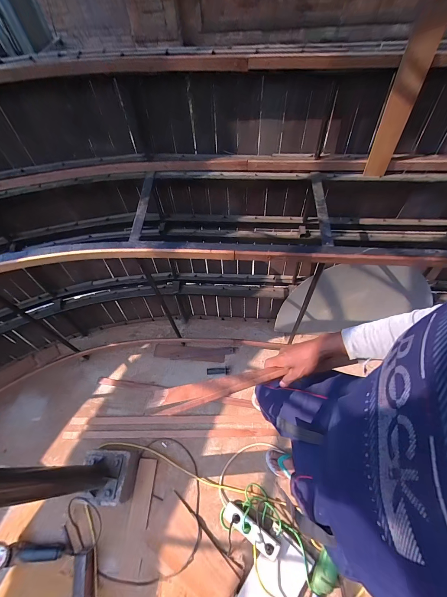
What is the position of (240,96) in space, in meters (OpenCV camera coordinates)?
(0.065, -0.761, 1.014)

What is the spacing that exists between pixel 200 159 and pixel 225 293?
24.36 inches

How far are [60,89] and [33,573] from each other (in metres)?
1.77

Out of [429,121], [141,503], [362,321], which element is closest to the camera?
[429,121]

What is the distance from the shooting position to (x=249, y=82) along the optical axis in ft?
2.97

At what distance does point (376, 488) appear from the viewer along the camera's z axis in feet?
0.82

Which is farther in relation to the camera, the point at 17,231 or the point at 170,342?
the point at 170,342

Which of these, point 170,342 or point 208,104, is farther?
point 170,342

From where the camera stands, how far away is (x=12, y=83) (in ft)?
2.73

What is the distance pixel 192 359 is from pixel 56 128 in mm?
1155

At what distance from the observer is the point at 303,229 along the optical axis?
45.51 inches

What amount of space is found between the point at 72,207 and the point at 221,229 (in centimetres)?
63.8

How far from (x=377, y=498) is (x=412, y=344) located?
0.15 metres

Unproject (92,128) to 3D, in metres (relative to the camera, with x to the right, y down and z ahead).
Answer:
(-0.477, -0.621, 0.981)

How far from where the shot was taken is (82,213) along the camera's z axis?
1.16m

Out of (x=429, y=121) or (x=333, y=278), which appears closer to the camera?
(x=429, y=121)

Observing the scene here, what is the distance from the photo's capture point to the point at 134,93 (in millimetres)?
877

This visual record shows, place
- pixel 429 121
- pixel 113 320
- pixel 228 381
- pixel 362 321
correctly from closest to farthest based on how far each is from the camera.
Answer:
pixel 228 381 < pixel 429 121 < pixel 362 321 < pixel 113 320

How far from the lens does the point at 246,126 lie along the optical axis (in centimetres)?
94.5

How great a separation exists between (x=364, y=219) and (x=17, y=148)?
4.534 ft

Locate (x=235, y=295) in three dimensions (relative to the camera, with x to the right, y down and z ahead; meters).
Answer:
(0.063, -0.017, 1.369)

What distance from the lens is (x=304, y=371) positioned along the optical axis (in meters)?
0.57

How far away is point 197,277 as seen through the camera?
139.1 centimetres
